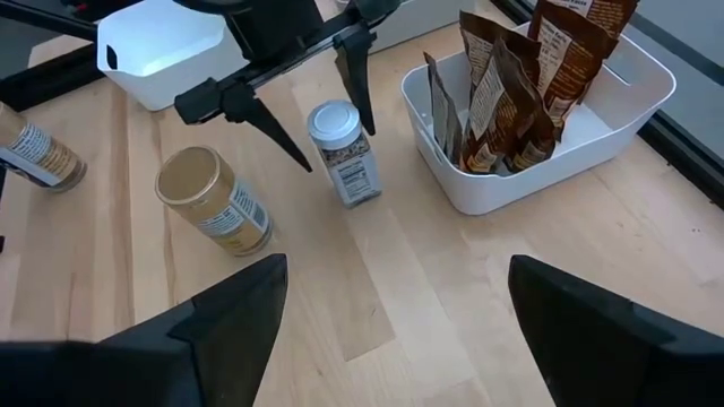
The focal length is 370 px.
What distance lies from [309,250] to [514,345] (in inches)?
7.90

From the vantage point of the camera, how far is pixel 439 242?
1.126 ft

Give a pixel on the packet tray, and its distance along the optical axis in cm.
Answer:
(634, 107), 32.8 cm

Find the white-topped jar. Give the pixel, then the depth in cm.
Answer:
(343,152), 30.2 cm

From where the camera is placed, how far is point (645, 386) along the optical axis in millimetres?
60

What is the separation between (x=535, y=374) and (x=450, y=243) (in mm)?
124

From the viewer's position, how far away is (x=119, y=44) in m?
0.521

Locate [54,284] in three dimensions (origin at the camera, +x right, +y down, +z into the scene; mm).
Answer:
(-344, 88, 402)

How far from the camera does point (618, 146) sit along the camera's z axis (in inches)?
12.84

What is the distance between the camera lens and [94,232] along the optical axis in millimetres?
430

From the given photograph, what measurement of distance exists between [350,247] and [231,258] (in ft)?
0.412

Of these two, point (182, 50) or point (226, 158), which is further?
point (182, 50)

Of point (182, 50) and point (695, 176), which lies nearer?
point (695, 176)

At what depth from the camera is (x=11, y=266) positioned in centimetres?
42.7

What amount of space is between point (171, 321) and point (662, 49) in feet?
6.347

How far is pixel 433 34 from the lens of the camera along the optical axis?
491mm

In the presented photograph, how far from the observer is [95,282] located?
0.394m

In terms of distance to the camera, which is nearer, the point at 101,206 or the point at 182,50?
the point at 101,206

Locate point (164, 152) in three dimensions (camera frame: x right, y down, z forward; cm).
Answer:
(-26.0, -7.0, 47.5)
